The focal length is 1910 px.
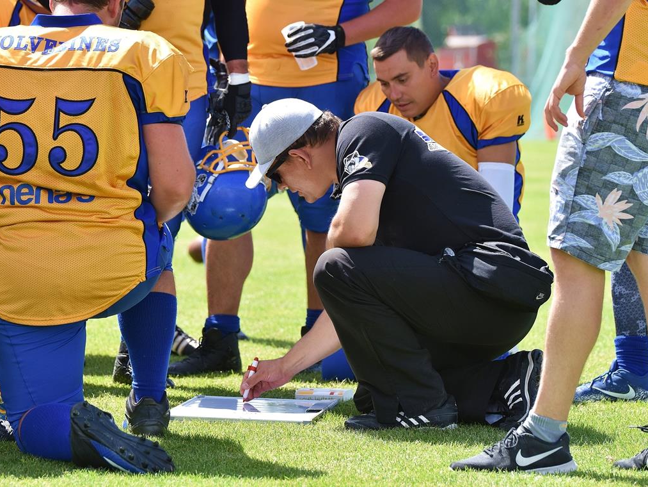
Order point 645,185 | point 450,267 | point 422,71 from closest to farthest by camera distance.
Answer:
point 645,185, point 450,267, point 422,71

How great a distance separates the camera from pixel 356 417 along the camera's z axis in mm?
6848

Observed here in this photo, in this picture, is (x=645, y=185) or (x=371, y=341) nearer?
(x=645, y=185)

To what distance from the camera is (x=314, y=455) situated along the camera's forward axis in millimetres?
5988

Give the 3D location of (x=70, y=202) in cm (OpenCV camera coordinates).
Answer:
(-78, -13, 582)

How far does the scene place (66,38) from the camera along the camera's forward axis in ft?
19.0

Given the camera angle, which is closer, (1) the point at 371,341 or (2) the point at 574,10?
(1) the point at 371,341

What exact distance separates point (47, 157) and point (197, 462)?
1029 mm

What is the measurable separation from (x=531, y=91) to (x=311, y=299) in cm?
4079

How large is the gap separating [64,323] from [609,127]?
1757 mm

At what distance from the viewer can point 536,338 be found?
1017 centimetres

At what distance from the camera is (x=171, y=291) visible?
270 inches

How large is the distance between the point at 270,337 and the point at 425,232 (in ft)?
13.1

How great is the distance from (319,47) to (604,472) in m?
4.36

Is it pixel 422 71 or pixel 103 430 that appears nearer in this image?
pixel 103 430

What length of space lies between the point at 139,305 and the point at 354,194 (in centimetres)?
91

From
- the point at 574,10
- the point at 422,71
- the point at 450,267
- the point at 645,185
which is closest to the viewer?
the point at 645,185

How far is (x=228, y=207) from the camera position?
8.28 m

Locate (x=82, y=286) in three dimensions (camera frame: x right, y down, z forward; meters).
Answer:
(-0.73, 0.13, 5.80)

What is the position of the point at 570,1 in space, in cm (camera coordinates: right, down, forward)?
(594, -583, 4604)

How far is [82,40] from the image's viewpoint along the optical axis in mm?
5768

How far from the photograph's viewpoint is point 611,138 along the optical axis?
5.46 meters

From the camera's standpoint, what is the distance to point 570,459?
558cm
